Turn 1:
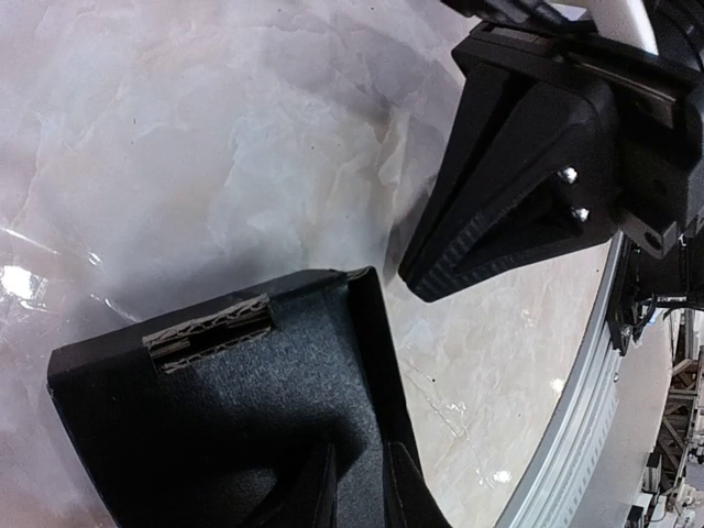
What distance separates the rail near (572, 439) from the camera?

Somewhere near 261 mm.

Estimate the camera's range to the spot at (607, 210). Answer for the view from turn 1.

Depth: 114 mm.

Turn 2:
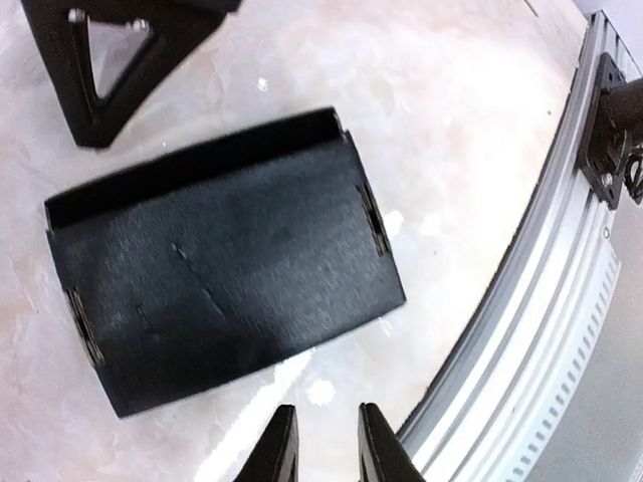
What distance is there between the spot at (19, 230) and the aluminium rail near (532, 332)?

Estimated: 307 mm.

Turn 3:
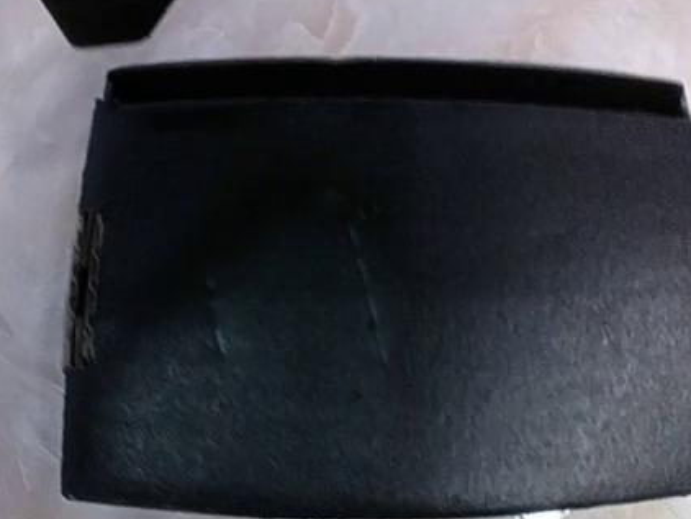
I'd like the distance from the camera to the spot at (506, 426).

I'd estimate 90 mm.

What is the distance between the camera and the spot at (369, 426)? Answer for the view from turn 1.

About 103 mm.

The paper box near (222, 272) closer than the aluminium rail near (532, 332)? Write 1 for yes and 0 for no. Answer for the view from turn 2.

1

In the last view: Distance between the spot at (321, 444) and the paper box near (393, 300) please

Best guess: 26 mm.

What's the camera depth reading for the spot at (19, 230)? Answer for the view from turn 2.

Close to 121 mm.

